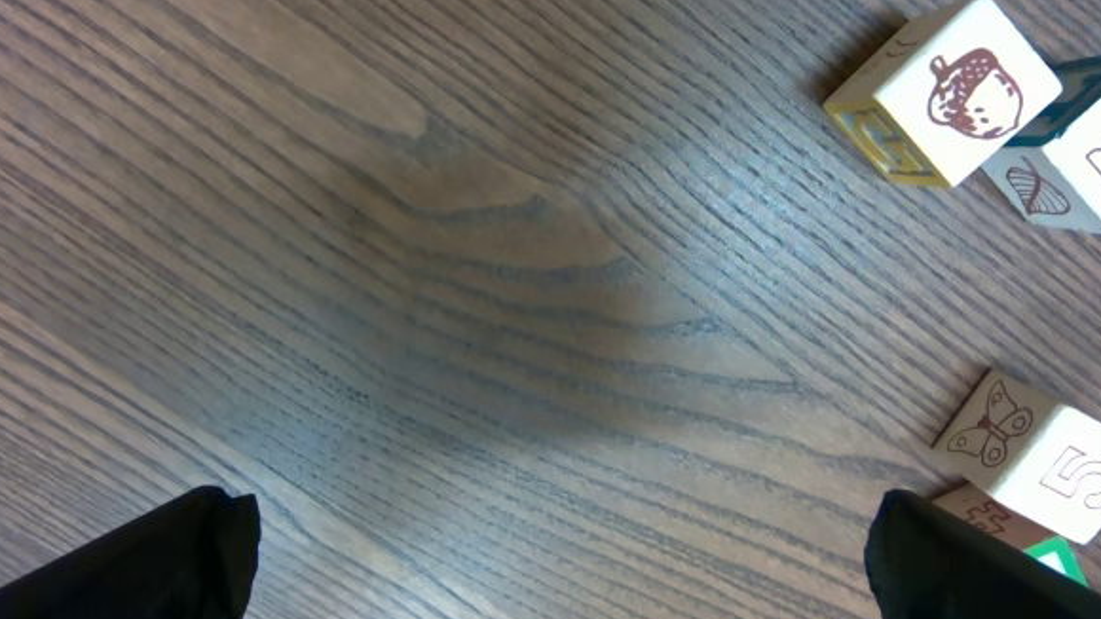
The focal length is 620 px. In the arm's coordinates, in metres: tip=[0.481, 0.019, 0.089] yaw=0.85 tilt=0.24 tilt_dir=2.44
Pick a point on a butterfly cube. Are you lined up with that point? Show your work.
Butterfly cube: at (1045, 458)
Where the gripper would land: (540, 353)
Error right in the picture ≈ 0.131 m
Error up in the picture ≈ -0.018 m
Picture right, in the arm's axes = (cos(yaw), sin(yaw)) = (cos(0.85), sin(0.85)) = (0.660, 0.751)
Picture up, in the arm's axes = (-sin(yaw), cos(yaw)) = (-0.751, 0.660)
Move = error right * picture right + error up * picture up = 0.131 * (0.660, 0.751) + (-0.018) * (-0.751, 0.660) = (0.100, 0.087) m
Target = tip + move = (0.481, 0.019) + (0.100, 0.087) = (0.581, 0.106) m
Distance to move = sqrt(0.100^2 + 0.087^2) = 0.133 m
Lined up (within 0.02 m)? 0.133 >= 0.02, so no
